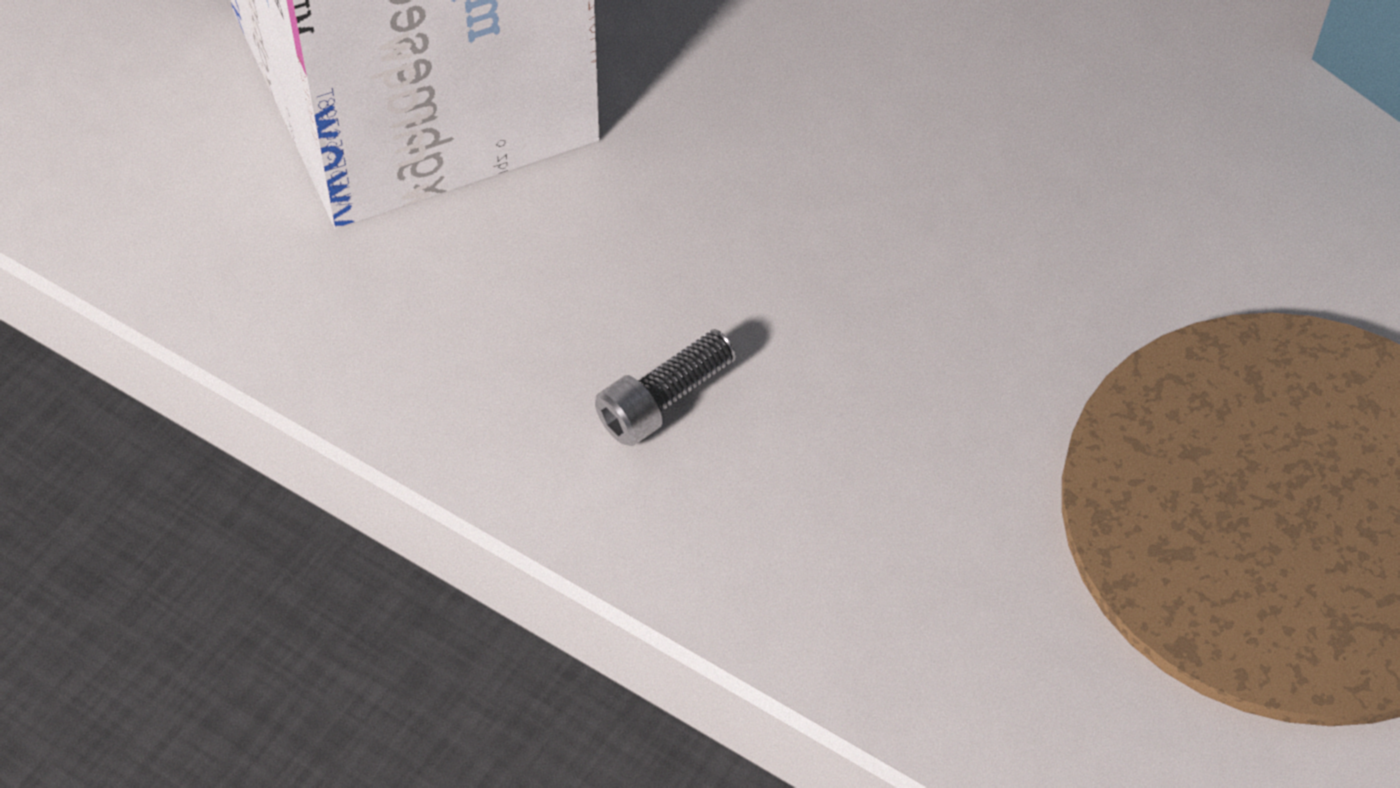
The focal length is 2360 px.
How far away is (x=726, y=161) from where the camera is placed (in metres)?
0.508

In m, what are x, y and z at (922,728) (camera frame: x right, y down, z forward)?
(0.041, 0.061, 0.431)

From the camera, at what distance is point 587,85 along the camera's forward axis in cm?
49.4

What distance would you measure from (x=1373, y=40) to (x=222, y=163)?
0.248m

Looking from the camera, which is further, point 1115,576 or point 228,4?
point 228,4

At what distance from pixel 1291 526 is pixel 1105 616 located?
0.135ft

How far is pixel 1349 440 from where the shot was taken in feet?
1.521

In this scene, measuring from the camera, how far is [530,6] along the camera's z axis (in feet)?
1.535

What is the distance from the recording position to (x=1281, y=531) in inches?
17.78

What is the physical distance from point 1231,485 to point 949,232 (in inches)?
3.25

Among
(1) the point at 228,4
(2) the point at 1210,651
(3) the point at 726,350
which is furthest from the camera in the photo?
(1) the point at 228,4

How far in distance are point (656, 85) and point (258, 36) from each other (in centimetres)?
8.6

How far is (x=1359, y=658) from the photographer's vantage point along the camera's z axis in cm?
43.6

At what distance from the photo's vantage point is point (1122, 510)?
0.454 meters

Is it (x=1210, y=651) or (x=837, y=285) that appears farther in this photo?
(x=837, y=285)

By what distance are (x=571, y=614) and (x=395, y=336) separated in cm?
7.1

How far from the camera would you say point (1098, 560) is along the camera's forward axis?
447mm

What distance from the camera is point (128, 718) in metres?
1.409

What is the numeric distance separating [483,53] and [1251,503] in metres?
0.175

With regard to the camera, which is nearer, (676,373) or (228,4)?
(676,373)

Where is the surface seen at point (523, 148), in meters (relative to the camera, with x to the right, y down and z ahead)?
(-0.037, -0.052, 0.501)

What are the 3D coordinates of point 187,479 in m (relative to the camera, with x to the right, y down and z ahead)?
(-0.326, 0.054, 1.506)

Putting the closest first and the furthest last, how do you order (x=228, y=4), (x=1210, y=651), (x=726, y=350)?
(x=1210, y=651) < (x=726, y=350) < (x=228, y=4)
